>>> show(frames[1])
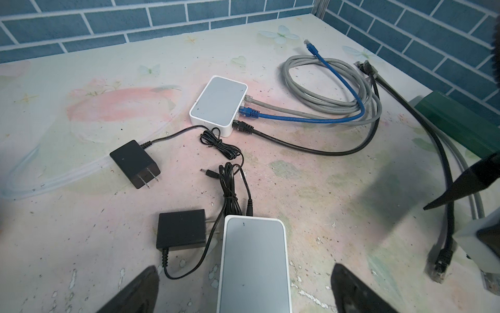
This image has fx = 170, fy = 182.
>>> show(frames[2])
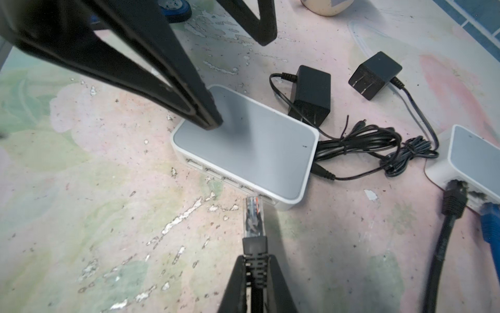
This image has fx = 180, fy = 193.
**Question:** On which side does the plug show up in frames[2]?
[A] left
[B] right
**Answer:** B

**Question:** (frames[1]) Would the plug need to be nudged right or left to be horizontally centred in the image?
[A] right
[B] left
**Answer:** A

